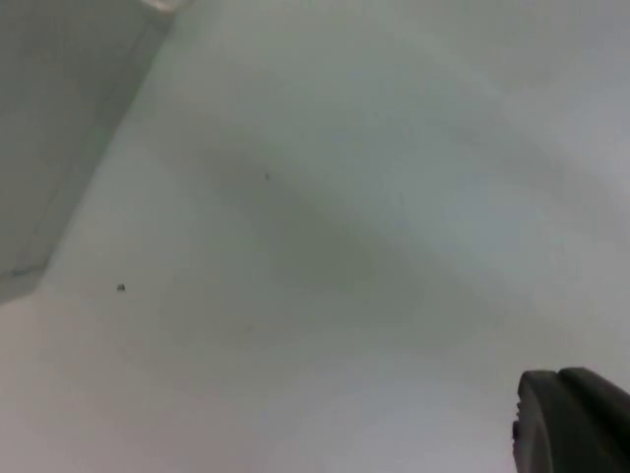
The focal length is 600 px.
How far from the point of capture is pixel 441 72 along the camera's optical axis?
0.226 meters

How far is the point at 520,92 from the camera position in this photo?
0.222 metres

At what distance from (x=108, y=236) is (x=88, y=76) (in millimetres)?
76

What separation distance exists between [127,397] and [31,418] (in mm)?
51

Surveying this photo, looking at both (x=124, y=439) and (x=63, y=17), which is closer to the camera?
(x=63, y=17)

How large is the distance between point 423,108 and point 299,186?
0.057 meters

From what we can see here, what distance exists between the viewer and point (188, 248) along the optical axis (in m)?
0.256

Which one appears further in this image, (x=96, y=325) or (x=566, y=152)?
(x=96, y=325)

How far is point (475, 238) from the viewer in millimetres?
232

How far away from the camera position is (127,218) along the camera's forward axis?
0.259 meters

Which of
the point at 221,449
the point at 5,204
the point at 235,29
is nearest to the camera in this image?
the point at 5,204

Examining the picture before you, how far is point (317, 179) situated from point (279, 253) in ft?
0.113

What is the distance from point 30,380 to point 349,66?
201 mm

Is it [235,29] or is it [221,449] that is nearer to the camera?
[235,29]

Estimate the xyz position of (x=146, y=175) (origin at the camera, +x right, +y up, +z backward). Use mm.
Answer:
(-72, 30, -254)

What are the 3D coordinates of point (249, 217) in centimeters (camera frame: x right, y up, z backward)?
(-2.9, 1.2, -24.8)

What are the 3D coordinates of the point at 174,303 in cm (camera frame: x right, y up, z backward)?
(-6.2, -2.4, -26.1)

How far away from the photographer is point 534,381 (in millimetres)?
112

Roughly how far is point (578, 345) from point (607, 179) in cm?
6.3

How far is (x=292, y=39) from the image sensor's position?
0.234 meters

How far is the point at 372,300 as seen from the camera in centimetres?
24.4

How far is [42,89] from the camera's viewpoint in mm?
192

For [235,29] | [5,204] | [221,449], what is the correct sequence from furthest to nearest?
[221,449]
[235,29]
[5,204]
